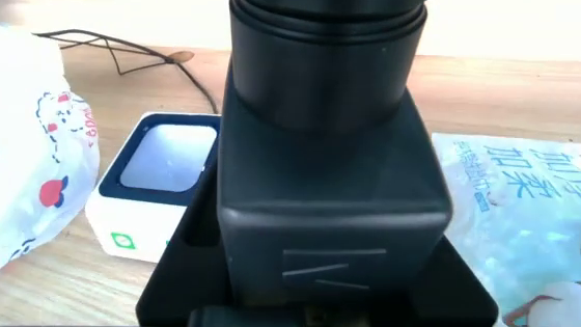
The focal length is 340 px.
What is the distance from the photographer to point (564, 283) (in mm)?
144

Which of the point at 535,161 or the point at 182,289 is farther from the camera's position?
the point at 535,161

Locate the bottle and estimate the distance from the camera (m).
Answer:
[326, 180], 0.059 m

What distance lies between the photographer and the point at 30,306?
0.748 ft

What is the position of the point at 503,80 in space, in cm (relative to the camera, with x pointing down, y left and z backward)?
(-8.9, -22.8, -37.1)

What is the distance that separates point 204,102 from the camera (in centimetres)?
41.3

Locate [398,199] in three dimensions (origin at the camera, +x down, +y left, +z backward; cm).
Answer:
(0.6, -1.8, -5.7)

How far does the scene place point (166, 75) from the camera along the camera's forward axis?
0.482 meters

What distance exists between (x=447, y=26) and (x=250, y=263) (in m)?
0.424

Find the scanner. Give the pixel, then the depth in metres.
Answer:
(155, 184), 0.235 metres

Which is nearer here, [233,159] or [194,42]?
[233,159]

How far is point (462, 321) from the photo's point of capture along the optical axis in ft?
0.224

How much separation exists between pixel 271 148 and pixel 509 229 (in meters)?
0.156

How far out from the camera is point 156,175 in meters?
0.241

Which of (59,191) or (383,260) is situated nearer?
(383,260)

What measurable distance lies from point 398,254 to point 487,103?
1.127 feet

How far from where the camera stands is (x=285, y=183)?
0.189 ft

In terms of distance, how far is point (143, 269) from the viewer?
9.52 inches

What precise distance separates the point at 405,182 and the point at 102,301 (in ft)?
0.794
